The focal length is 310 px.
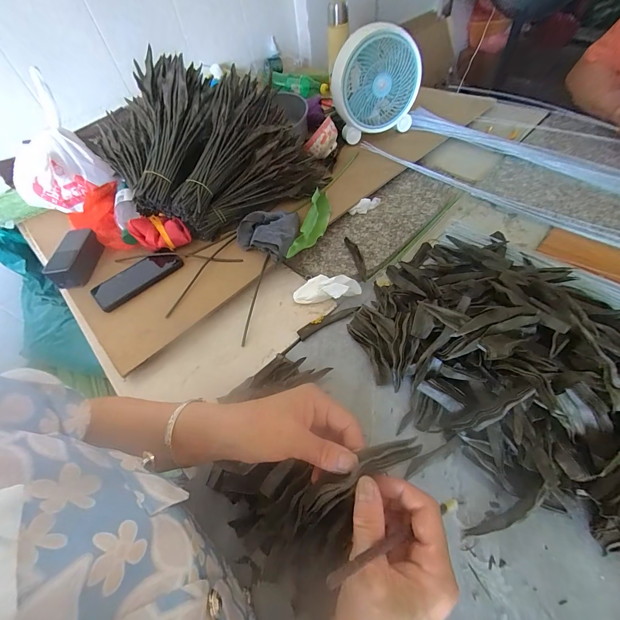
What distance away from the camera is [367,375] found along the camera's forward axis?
0.452m

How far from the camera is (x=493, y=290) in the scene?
0.444 meters

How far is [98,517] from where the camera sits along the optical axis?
184 millimetres

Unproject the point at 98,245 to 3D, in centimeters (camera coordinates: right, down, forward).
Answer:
(-44.9, -13.8, 65.2)

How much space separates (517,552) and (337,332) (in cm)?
32.9

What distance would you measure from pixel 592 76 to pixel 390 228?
0.964 meters

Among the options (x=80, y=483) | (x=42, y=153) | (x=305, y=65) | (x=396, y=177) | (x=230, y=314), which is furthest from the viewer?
(x=305, y=65)

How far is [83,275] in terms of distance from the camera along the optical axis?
0.606m

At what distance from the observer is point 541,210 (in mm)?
643

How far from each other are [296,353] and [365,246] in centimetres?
26.1

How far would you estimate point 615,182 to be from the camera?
68.7 cm

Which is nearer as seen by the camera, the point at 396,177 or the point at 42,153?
the point at 396,177

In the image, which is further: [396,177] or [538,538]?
[396,177]

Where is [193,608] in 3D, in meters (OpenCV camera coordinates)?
(-0.071, 0.182, 0.188)

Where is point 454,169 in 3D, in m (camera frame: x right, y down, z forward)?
(0.370, -0.360, 0.786)

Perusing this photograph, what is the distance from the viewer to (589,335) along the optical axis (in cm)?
36.7

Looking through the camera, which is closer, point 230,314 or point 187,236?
point 230,314

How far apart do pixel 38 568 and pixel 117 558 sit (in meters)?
0.038

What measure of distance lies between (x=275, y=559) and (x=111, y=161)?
0.846 metres

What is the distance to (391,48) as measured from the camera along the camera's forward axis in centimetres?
74.1

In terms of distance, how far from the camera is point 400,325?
44.2 centimetres

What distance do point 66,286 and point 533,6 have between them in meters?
2.389

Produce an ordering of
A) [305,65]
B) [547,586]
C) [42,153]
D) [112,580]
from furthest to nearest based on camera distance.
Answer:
[305,65], [42,153], [547,586], [112,580]
